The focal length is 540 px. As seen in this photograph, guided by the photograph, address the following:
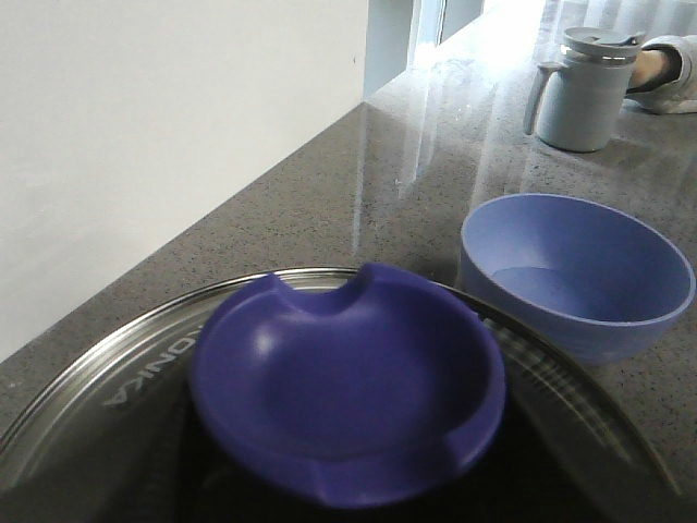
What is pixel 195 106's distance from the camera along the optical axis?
1.440ft

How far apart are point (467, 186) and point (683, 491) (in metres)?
0.51

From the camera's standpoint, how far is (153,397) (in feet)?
0.32

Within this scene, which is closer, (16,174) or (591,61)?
(16,174)

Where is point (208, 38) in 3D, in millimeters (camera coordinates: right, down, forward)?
(-112, -160, 430)

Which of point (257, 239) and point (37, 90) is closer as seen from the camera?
point (37, 90)

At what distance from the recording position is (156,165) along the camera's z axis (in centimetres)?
41.5

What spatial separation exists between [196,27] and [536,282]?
0.33 metres

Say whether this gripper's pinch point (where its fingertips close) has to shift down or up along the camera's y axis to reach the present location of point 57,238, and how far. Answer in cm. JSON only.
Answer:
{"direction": "up", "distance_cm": 3.4}

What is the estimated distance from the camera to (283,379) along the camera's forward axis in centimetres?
11.0

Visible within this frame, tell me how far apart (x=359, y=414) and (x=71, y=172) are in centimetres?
31.2

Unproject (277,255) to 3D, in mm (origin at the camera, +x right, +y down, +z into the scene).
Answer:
(-60, 13, 447)

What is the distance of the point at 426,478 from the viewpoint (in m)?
0.09

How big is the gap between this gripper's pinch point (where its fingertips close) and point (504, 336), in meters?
0.09

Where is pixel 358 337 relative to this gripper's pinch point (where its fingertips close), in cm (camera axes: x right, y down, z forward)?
(0.3, -1.1, 0.4)

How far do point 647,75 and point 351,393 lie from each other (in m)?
0.75

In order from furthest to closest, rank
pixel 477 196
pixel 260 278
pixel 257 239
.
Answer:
1. pixel 477 196
2. pixel 257 239
3. pixel 260 278

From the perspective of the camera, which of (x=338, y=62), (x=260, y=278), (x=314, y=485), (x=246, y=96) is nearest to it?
(x=314, y=485)

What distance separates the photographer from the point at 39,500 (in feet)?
0.21

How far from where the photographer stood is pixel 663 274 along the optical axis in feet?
1.27

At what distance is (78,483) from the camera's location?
7.2cm

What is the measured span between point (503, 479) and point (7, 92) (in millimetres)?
316

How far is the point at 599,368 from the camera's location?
369 millimetres

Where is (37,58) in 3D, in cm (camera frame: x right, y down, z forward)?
(-17.7, -10.3, 30.8)

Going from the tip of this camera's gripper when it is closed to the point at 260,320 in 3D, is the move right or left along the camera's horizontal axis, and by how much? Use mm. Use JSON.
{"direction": "left", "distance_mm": 19}

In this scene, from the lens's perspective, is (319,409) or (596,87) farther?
(596,87)

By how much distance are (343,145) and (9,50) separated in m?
0.38
